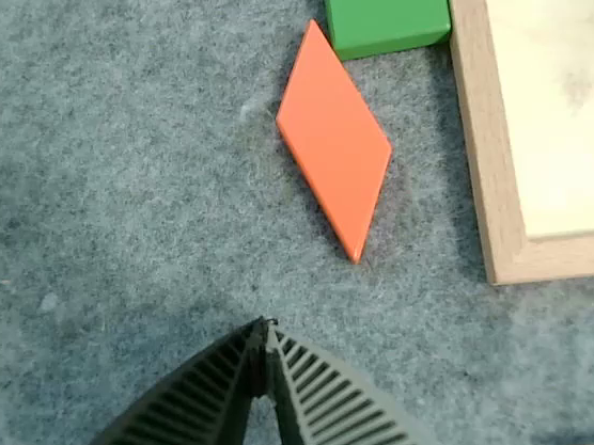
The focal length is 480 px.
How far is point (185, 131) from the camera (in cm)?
15.4
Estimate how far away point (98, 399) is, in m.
0.144
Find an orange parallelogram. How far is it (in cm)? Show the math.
Pixel: (334, 155)
Edge pixels: (297, 161), (375, 118)
Apparent span = √((375 - 297)² + (161 - 118)²) = 89 px
True span ≈ 2.5 cm
Distance from the camera = focal length × true span / apparent span = 480 × 2.5 / 89 = 13.5 cm
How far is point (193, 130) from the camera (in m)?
0.154
